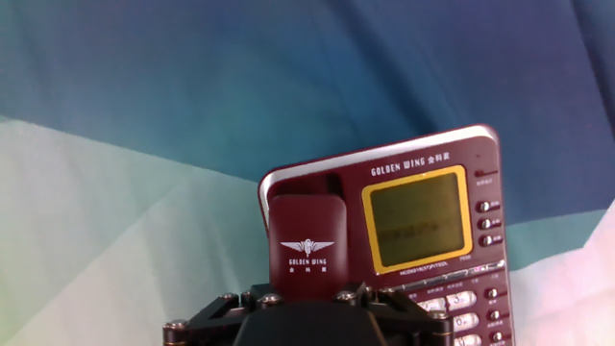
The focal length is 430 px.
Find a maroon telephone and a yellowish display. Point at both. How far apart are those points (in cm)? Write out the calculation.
Maroon telephone: pixel (382, 214), depth ~ 29.7 cm
Yellowish display: pixel (417, 210), depth ~ 30.0 cm
Gap across the image ~ 2.4 cm
Depth gap = 30.0 - 29.7 = 0.3 cm
Straight-line distance = sqrt(gap across the image**2 + depth gap**2) = sqrt(2.4**2 + 0.3**2) = 2.4 cm
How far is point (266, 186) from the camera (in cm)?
28.5
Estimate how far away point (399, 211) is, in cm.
29.8
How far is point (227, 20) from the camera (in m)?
0.342
